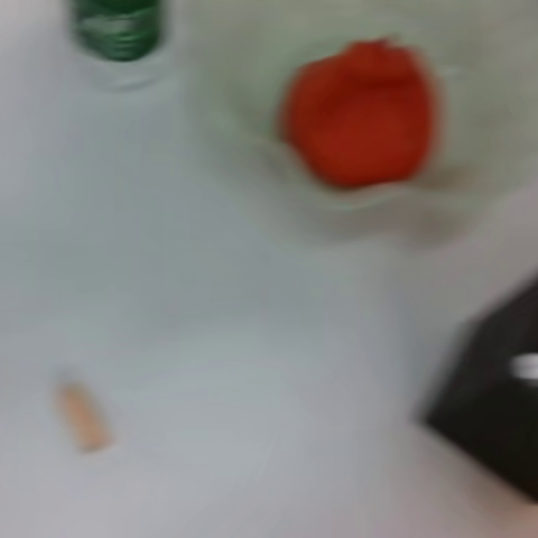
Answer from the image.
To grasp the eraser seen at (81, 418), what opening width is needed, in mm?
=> 17mm
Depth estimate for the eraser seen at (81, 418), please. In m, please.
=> 0.352m
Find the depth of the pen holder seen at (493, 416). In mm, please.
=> 292mm
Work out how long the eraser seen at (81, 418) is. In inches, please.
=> 1.5in
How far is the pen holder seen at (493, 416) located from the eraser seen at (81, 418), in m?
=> 0.195m
